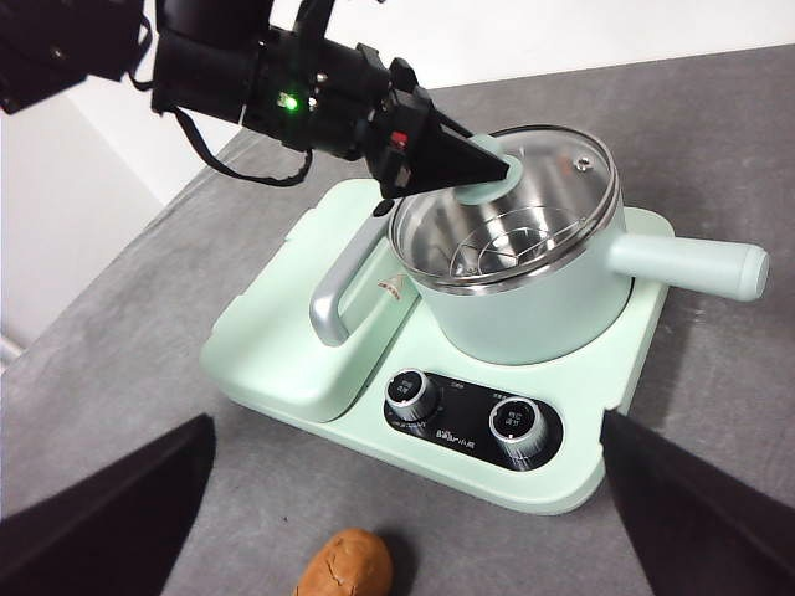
Input: As the picture shows it, must the potato be moved right or left so that it lines up with the unmoving gripper?
Output: right
Input: The gripper should back off from the dial labels; which way should it move sideways?
Output: left
Input: If the robot picked up the dial labels, which way would it have to carry it in the image to reach the potato, down or up?
Output: down
